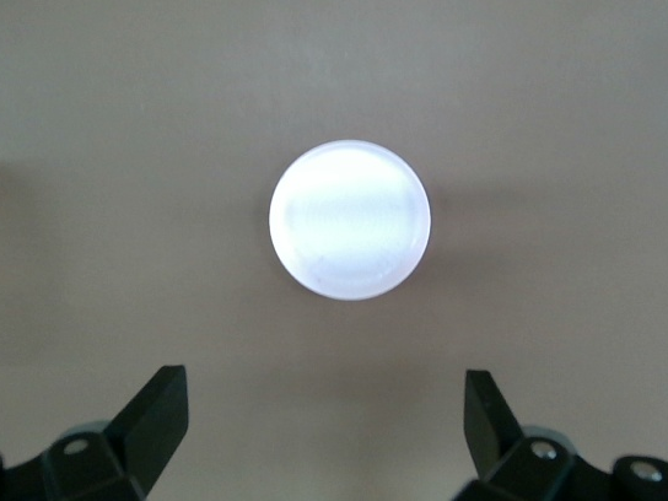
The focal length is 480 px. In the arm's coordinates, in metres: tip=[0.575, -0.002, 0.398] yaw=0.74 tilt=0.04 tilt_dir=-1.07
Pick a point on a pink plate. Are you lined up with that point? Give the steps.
Pink plate: pixel (350, 221)
Where the gripper would land: (352, 206)
Error right in the picture ≈ -0.003 m
Error up in the picture ≈ -0.018 m
Picture right, in the arm's axes = (cos(yaw), sin(yaw)) = (cos(0.74), sin(0.74)) = (0.738, 0.674)
Picture up, in the arm's axes = (-sin(yaw), cos(yaw)) = (-0.674, 0.738)
Move = error right × picture right + error up × picture up = -0.003 × (0.738, 0.674) + (-0.018) × (-0.674, 0.738) = (0.010, -0.015) m
Goal = tip + move = (0.575, -0.002) + (0.010, -0.015) = (0.585, -0.017) m
Distance to move = √(0.010² + (-0.015)²) = 0.018 m
Lined up (within 0.02 m)? 0.018 < 0.02, so yes
